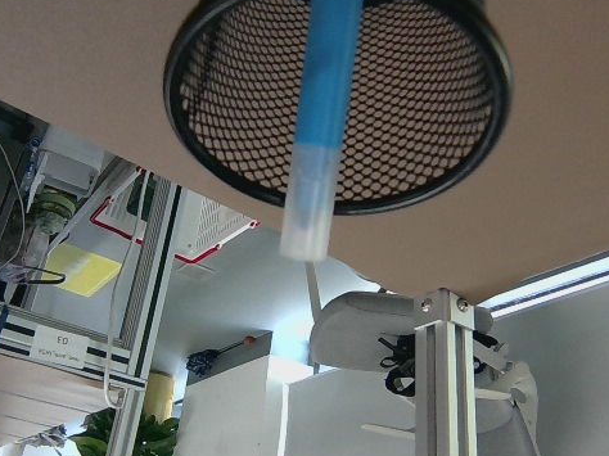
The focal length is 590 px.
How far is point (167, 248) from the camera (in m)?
1.07
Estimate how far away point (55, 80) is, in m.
0.29
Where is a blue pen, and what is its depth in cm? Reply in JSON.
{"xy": [317, 102], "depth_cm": 15.5}
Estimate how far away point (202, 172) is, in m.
0.35
